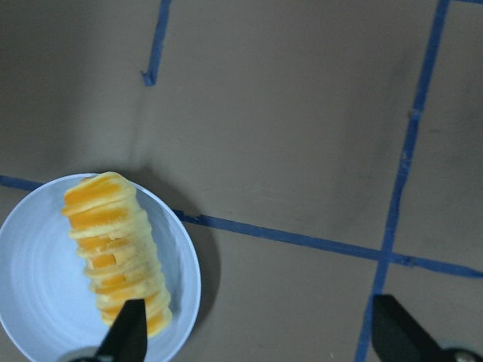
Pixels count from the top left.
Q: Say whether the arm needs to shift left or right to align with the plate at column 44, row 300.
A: With respect to the fingers, the plate at column 44, row 300 is located on the left.
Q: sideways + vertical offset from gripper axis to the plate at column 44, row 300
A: The alignment correction needed for the plate at column 44, row 300 in the tool frame is 19.5 centimeters to the left and 8.8 centimeters down.
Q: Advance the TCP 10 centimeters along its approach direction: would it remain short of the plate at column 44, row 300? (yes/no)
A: Yes.
